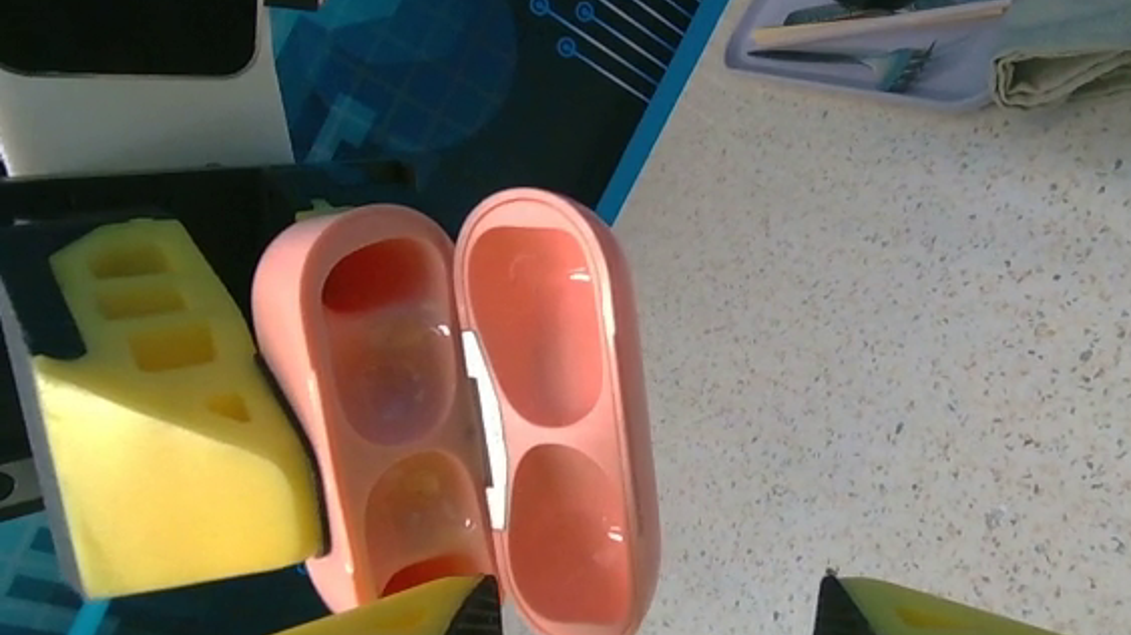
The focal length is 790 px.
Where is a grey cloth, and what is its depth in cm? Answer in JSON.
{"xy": [1099, 25], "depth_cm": 31.1}
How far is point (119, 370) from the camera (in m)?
0.10
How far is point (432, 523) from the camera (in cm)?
10.2
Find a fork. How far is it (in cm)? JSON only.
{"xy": [894, 69], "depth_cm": 44.5}
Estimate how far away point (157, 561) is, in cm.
10.0
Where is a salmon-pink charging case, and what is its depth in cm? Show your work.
Position in the image: (463, 380)
Edge pixels: (315, 448), (646, 411)
Span in pixels = sqrt((646 - 315)**2 + (448 - 411)**2) = 333 px
Real span ~ 4.0 cm
Distance = focal length * real span / span in pixels = 790 * 4.0 / 333 = 9.5 cm
